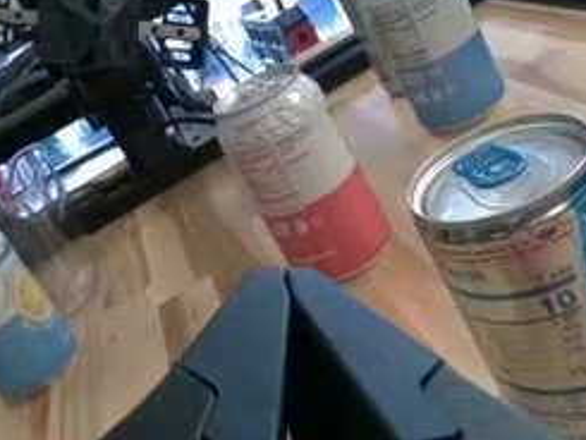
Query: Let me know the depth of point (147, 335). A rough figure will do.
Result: ~527 millimetres.
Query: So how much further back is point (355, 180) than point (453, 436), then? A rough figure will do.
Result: ~382 millimetres.
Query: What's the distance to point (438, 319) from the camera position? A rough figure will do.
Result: ~400 millimetres.
